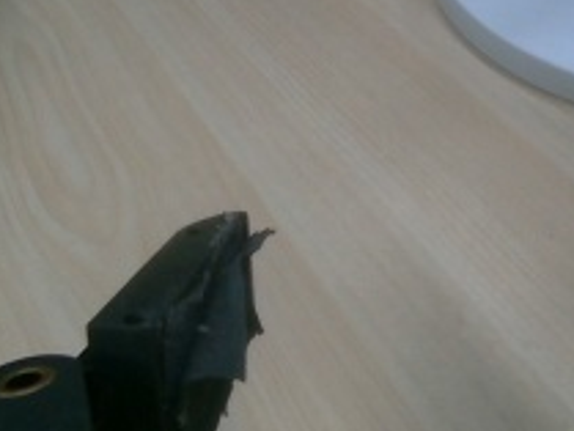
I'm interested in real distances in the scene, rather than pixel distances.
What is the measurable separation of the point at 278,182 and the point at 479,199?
0.07 meters

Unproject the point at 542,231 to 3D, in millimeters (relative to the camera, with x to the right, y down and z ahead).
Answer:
(74, 5, 165)

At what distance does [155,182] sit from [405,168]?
8.5 cm

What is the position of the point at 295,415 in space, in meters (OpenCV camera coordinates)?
(0.003, 0.052, 0.157)

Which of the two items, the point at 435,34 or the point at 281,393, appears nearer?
the point at 281,393

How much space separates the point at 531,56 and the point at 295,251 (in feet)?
0.34

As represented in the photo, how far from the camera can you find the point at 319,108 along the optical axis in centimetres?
21.3

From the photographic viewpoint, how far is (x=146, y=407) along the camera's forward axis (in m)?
0.07

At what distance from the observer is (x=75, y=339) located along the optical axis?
0.19m

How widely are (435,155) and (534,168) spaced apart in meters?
0.03

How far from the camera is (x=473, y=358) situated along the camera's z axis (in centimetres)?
15.1

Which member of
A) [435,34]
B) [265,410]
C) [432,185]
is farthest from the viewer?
[435,34]

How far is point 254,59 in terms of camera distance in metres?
0.24

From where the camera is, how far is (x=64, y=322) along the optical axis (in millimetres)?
191

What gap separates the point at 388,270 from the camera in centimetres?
17.2

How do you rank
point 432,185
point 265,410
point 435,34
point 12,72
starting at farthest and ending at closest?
point 12,72 → point 435,34 → point 432,185 → point 265,410

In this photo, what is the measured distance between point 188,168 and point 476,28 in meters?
0.11

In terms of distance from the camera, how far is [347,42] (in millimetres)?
229

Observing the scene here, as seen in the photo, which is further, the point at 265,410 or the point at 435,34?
the point at 435,34

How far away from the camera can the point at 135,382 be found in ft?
0.23

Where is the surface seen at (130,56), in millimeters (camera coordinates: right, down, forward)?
(-62, -65, 256)

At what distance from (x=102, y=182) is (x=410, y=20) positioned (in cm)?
12.8

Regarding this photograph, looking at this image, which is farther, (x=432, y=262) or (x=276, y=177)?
(x=276, y=177)
